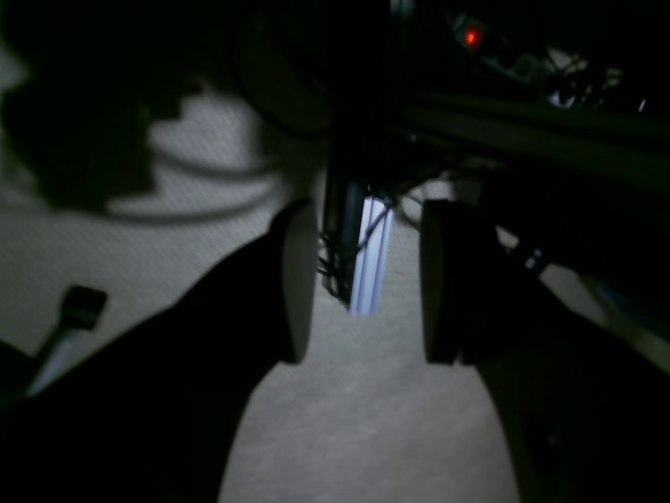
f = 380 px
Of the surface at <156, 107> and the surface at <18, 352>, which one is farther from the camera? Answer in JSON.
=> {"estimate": "surface at <18, 352>"}
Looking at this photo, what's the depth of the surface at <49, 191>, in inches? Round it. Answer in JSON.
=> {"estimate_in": 22}
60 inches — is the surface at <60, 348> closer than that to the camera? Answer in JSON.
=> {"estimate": true}
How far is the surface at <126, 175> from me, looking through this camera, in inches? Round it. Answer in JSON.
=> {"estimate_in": 22}
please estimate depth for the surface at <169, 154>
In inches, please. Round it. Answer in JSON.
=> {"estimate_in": 22}
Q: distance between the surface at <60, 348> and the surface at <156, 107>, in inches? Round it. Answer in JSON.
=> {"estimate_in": 14}
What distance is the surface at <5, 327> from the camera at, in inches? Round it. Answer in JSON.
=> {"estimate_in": 24}
